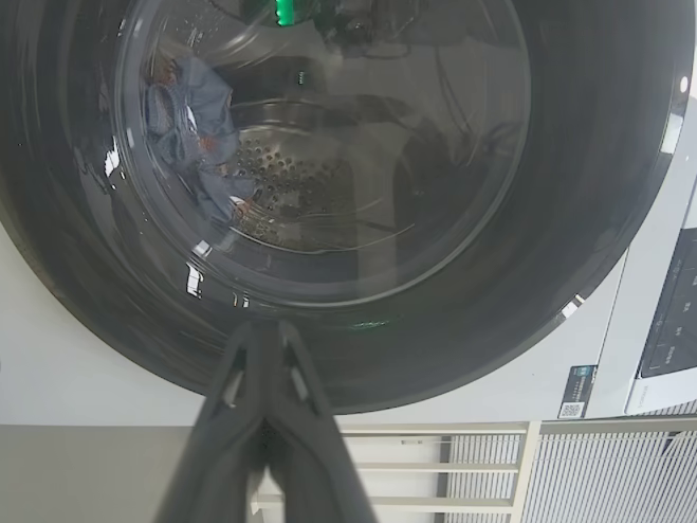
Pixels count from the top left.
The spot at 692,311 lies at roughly 18.9 inches from the camera.
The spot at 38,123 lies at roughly 13.5 inches from the camera.
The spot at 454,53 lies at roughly 14.8 inches from the camera.
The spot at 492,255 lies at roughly 16.4 inches from the camera.
